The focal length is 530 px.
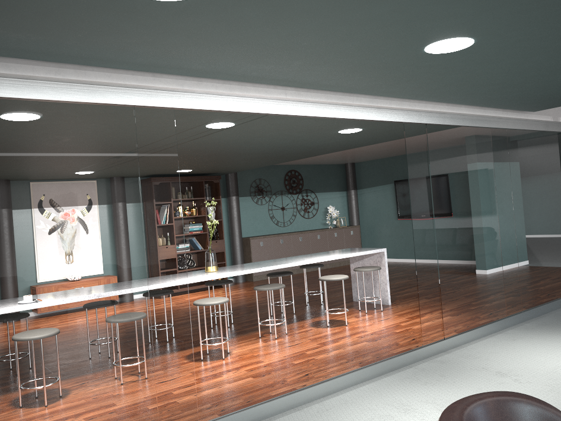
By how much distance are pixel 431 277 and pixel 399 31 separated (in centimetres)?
243

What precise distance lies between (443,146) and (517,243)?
1.42 m

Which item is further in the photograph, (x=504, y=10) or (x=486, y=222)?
(x=486, y=222)

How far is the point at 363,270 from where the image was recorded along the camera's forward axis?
6.09 m

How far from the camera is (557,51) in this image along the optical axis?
3.04 m

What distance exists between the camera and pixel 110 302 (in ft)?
8.79

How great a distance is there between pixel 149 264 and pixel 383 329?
3.10 meters

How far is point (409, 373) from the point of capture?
3851mm

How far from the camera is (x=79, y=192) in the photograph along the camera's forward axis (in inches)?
103

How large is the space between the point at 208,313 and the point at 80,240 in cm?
444

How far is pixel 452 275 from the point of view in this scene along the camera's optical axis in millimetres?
4484

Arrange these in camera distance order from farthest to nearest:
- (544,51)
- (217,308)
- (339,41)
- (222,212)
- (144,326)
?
(222,212) → (217,308) → (544,51) → (144,326) → (339,41)

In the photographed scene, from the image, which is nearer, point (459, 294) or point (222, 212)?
point (459, 294)

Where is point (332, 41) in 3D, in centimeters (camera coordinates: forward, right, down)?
(250, 25, -80)

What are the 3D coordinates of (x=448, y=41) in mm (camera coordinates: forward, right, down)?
(2630, 839, -844)

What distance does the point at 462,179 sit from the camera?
4657 mm

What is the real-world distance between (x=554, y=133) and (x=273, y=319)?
143 inches

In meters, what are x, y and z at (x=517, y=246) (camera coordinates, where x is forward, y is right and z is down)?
(5.16, 2.31, 0.35)

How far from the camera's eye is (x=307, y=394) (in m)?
3.42

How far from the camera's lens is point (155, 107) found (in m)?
2.90

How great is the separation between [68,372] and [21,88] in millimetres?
1369

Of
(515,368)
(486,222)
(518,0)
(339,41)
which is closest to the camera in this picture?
(518,0)

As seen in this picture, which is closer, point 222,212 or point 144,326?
point 144,326
